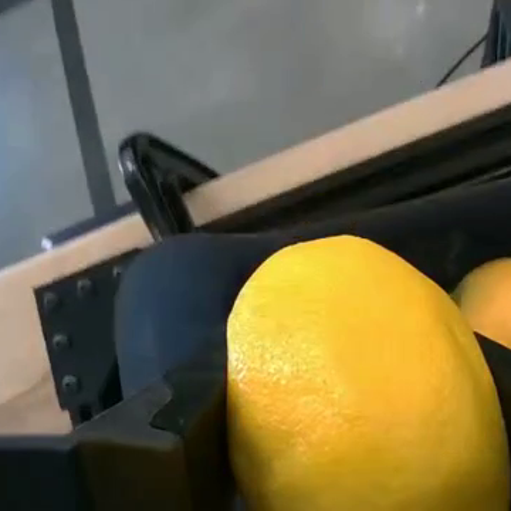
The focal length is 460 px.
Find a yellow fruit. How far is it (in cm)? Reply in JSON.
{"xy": [366, 425], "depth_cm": 6.5}
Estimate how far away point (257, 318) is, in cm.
7.7
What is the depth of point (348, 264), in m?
0.081
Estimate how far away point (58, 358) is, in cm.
21.5
